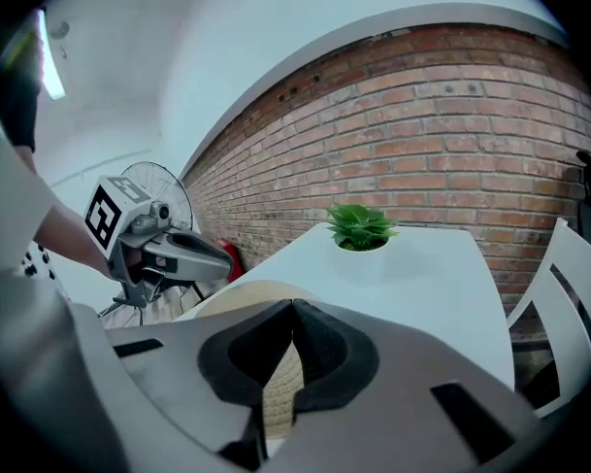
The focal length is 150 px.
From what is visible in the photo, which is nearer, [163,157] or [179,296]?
[179,296]

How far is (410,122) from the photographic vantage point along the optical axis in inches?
12.80

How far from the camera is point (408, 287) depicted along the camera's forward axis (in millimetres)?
251

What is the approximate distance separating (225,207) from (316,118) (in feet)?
3.774

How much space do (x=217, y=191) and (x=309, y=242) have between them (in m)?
1.211

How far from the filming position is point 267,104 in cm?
59.2

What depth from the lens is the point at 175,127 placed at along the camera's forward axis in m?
1.153

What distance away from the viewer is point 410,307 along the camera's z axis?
8.32 inches

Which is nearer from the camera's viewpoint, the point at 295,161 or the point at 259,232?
the point at 295,161

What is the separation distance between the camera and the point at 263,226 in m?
1.053

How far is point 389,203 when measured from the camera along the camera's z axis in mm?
490

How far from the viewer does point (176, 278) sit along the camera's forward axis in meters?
0.138

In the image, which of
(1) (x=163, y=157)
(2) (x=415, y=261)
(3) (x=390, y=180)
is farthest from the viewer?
(1) (x=163, y=157)

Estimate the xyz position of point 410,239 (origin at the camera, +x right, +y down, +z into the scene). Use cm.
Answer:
(35.6, 1.2, 38.9)

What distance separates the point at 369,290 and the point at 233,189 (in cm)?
117.4

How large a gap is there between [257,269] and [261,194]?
1.996 ft

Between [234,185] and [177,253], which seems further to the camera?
[234,185]

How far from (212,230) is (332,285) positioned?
2.031 m

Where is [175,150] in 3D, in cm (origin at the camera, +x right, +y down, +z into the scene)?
(-155.0, -109.8, 138.4)

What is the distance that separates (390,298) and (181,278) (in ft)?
1.097

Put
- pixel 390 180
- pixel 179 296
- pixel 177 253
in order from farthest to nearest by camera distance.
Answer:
pixel 179 296 → pixel 390 180 → pixel 177 253

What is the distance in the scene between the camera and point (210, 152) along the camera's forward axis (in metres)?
1.117

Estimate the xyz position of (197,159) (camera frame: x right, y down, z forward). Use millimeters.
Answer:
(-1115, -864, 1355)
